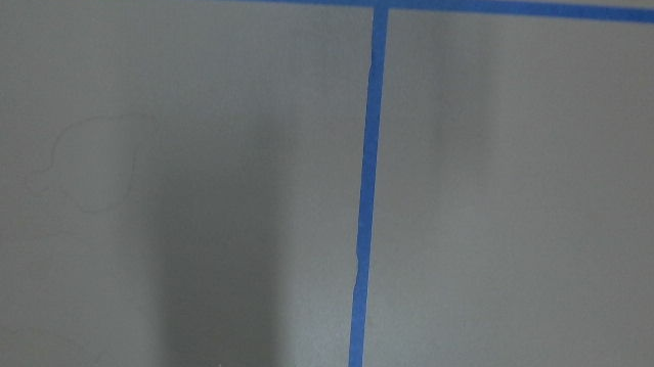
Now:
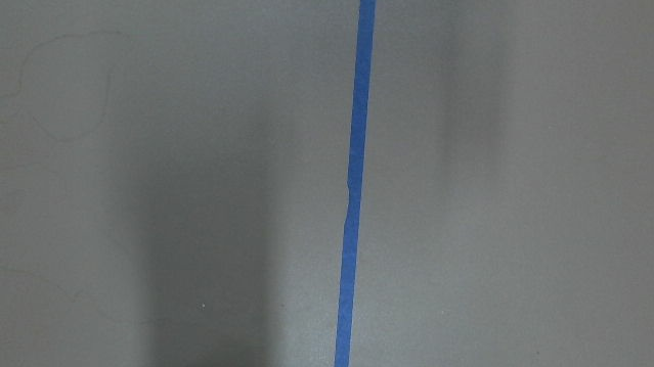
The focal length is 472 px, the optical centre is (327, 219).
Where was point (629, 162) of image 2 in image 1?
[619, 232]
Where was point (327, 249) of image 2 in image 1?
[337, 313]
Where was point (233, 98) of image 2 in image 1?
[250, 172]
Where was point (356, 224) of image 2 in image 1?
[365, 289]
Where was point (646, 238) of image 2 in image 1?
[636, 303]
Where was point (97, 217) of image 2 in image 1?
[120, 282]
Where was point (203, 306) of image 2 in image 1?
[219, 366]
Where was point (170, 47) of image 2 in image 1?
[192, 126]
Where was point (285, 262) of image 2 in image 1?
[297, 324]
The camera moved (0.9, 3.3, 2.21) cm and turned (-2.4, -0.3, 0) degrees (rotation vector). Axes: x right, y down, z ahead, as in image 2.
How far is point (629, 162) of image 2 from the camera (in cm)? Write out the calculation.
In image 1: (619, 232)
Lens distortion: small
With the camera's turn undone = (619, 232) rotated by (2.4, 0.3, 0) degrees = (622, 212)
Disparity in y = 212 - 162 = 50 px
Pixels from centre = 212 - 219 = -7 px
Depth = (focal length * move down - pixels from centre * move ahead) / disparity = (472 * 3.3 - (-7) * 2.21) / 50 = (1557.6 - (-15.47)) / 50 = 1573.07 / 50 = 31.5 cm
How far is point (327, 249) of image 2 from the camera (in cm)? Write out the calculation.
In image 1: (337, 313)
Lens distortion: small
With the camera's turn undone = (337, 313) rotated by (2.4, 0.3, 0) degrees = (339, 293)
Disparity in y = 293 - 249 = 44 px
Pixels from centre = 293 - 219 = 74 px
Depth = (focal length * move down - pixels from centre * move ahead) / disparity = (472 * 3.3 - 74 * 2.21) / 44 = (1557.6 - 163.54) / 44 = 1394.06 / 44 = 31.7 cm
